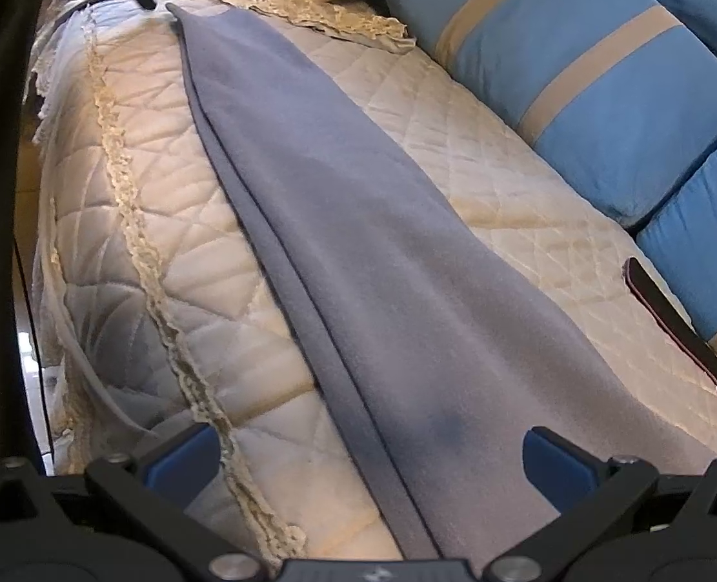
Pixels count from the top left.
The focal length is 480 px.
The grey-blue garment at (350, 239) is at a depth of twenty-four centimetres.
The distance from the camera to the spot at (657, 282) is forty-nine centimetres.
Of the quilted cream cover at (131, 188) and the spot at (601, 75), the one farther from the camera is the spot at (601, 75).
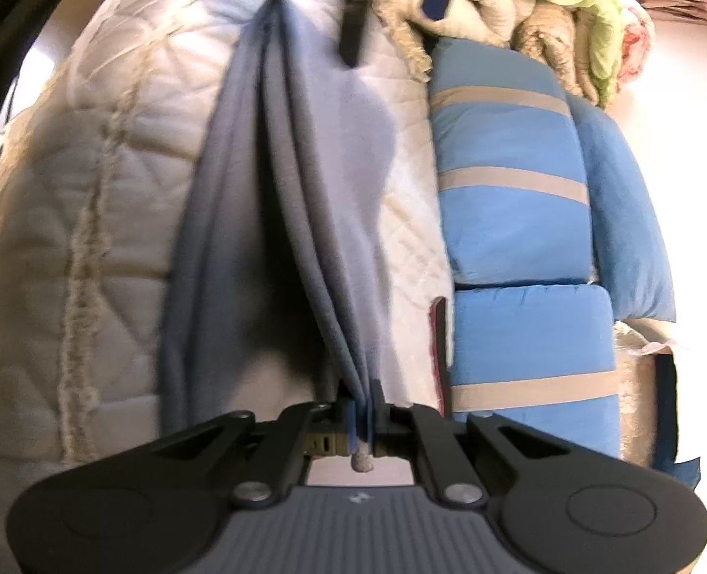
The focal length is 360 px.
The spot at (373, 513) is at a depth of five centimetres.
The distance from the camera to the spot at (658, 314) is sixty-six centimetres.
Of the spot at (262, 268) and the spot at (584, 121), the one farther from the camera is the spot at (584, 121).
